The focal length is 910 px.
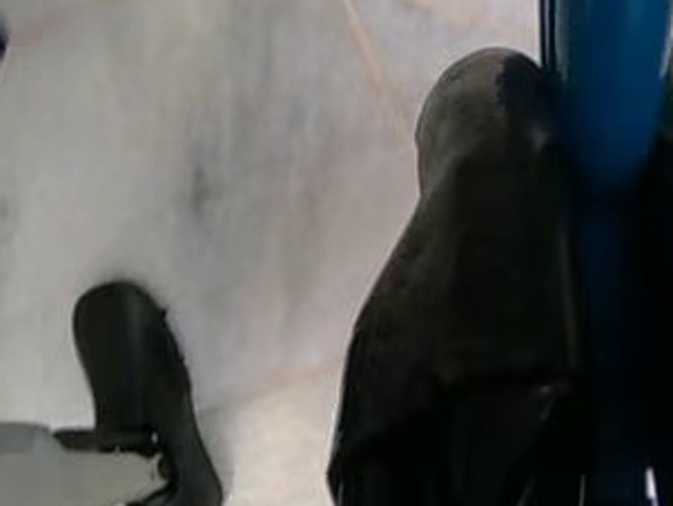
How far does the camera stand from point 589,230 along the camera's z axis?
0.229 ft

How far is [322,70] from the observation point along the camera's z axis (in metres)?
0.655

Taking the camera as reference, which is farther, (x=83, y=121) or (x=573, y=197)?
(x=83, y=121)

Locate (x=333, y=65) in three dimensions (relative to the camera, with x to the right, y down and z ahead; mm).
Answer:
(-2, -137, 653)

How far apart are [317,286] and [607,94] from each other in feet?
1.979

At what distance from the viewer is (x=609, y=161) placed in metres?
0.068

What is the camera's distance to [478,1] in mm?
625

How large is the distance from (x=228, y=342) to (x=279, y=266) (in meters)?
0.069

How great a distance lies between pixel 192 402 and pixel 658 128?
2.153 feet

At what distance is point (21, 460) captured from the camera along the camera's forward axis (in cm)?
49.4

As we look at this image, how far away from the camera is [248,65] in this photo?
66.9 cm

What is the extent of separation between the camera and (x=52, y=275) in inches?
28.26

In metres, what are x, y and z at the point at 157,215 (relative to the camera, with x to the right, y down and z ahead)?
(-0.130, -0.030, 0.693)

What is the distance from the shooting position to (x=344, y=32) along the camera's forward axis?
0.650m

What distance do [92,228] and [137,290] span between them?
0.197ft

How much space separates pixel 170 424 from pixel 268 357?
3.16 inches

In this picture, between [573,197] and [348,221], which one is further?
[348,221]

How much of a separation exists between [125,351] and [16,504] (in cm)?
19.2

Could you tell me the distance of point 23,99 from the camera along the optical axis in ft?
2.338

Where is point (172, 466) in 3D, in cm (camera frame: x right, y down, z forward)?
(-10.9, 14.5, 65.3)
